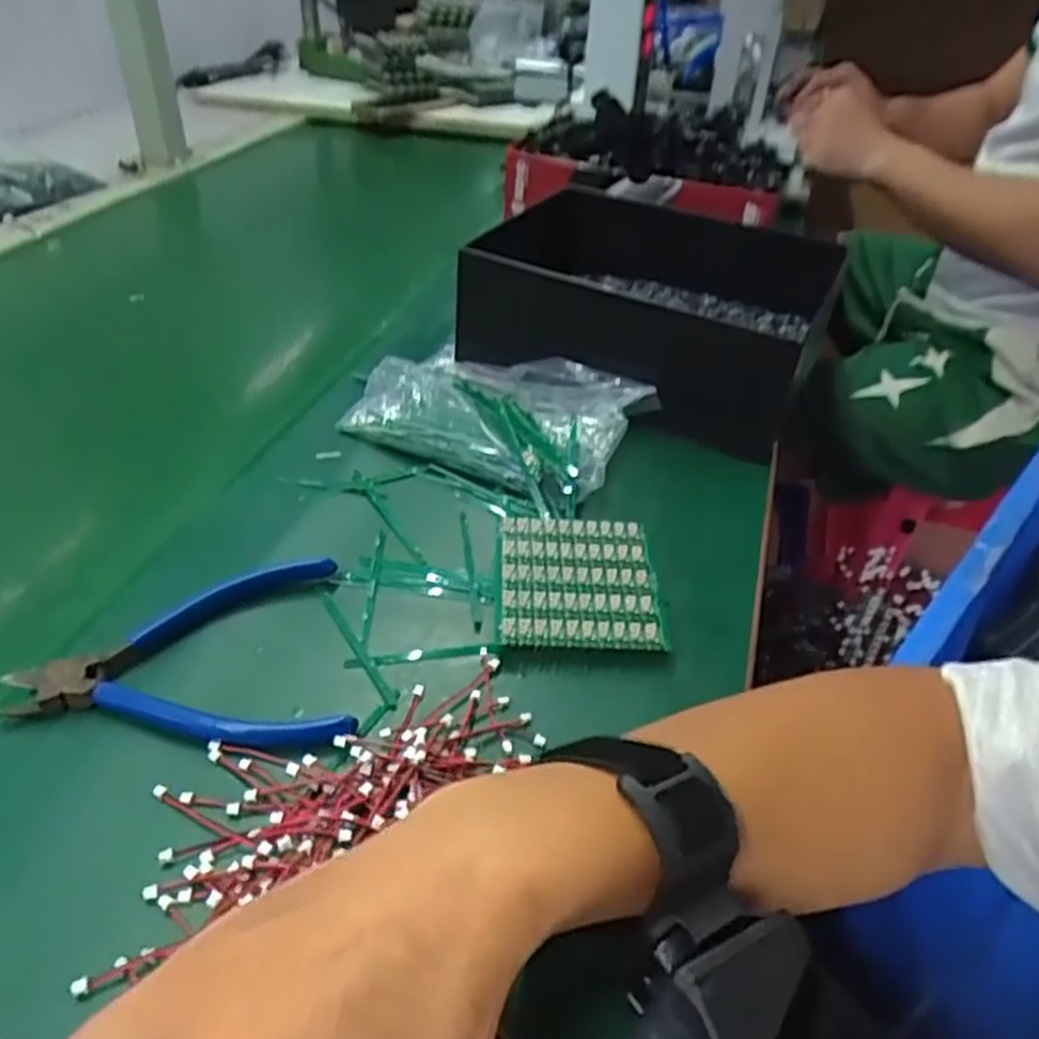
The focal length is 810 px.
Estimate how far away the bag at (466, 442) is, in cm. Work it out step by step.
Endpoints: (371, 371), (618, 447)
Physical span ≈ 16.5 cm
Span in pixels = √((618 − 371)² + (447 − 371)²) = 258 px
Distance = focal length × physical span / span in pixels = 810 × 16.5 / 258 = 51.8 cm
